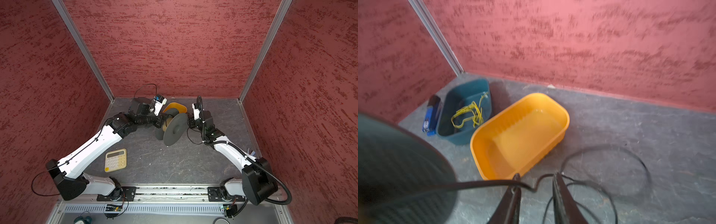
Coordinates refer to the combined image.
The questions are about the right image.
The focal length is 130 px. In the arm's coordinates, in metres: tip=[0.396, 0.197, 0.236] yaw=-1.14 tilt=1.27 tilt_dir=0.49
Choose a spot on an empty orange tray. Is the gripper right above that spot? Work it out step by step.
Empty orange tray: pixel (522, 135)
Spot straight below the gripper: (552, 221)
Offset right in the image ≈ -0.070 m
Offset up in the image ≈ 0.186 m
Image right, in the arm's axes = (cos(yaw), sin(yaw)) = (cos(-1.14), sin(-1.14)) = (0.418, -0.909)
Image up, in the arm's axes = (-sin(yaw), cos(yaw)) = (0.909, 0.418)
Move = offset right × image right + offset up × image up = -0.070 × (0.418, -0.909) + 0.186 × (0.909, 0.418) = (0.140, 0.141) m
Goal = tip + move = (0.396, 0.197) + (0.140, 0.141) = (0.536, 0.338) m
Length of the move = √(0.140² + 0.141²) = 0.199 m
Lined up (within 0.02 m)? 0.199 ≥ 0.02, so no
